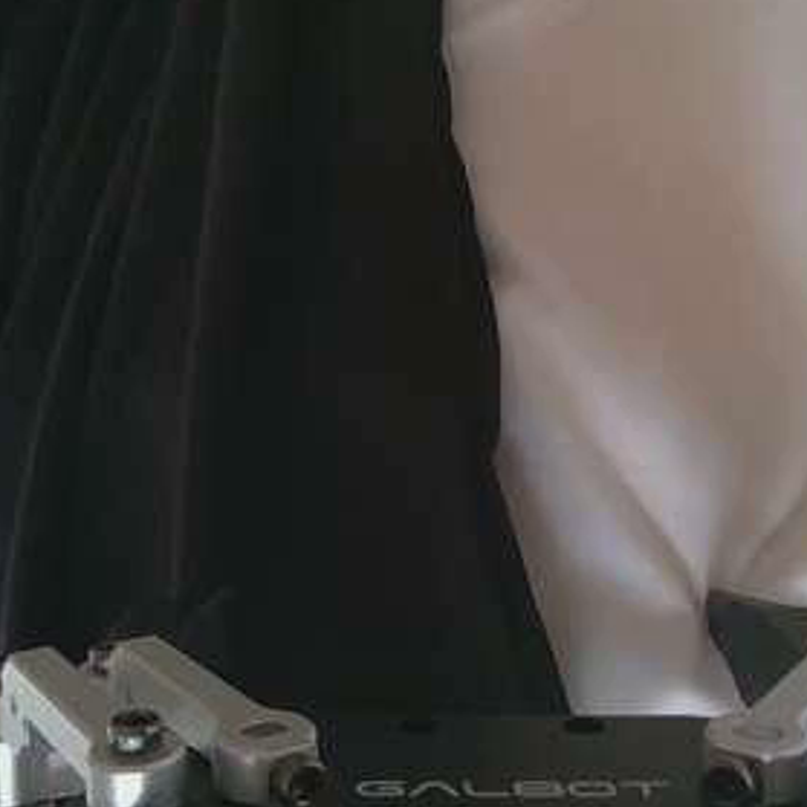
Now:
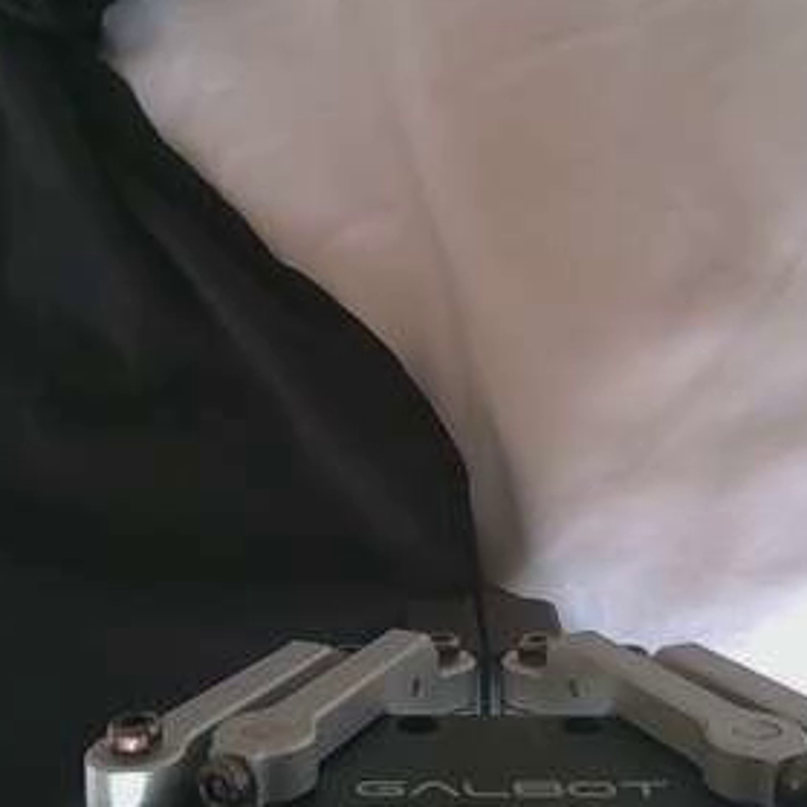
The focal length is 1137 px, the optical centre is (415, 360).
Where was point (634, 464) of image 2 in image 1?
out of view
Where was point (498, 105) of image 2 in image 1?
out of view
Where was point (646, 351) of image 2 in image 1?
out of view
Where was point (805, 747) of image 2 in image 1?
on the gripper
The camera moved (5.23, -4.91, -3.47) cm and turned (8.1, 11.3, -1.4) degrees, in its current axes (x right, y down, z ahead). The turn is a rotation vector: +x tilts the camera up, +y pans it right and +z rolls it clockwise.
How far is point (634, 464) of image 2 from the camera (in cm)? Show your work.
Match in image 1: out of view, so can't triangulate
Depth: about 22.9 cm
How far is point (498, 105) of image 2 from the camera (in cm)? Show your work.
Match in image 1: out of view, so can't triangulate
Depth: about 29.8 cm
